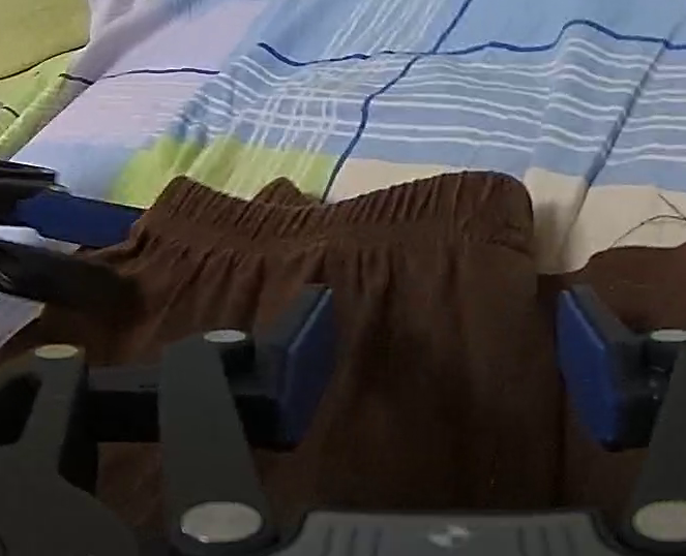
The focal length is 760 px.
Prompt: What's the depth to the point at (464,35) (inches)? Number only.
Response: 13.1

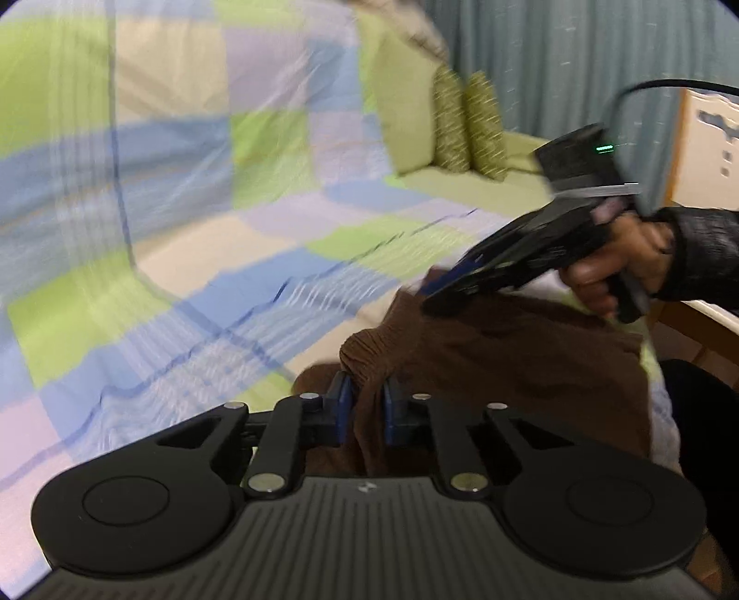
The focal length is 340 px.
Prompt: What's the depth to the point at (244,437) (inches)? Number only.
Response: 3.3

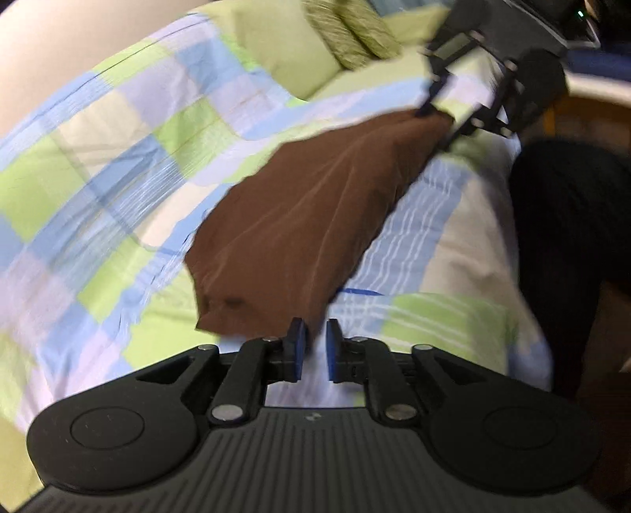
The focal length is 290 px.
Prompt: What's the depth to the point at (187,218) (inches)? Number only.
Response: 17.4

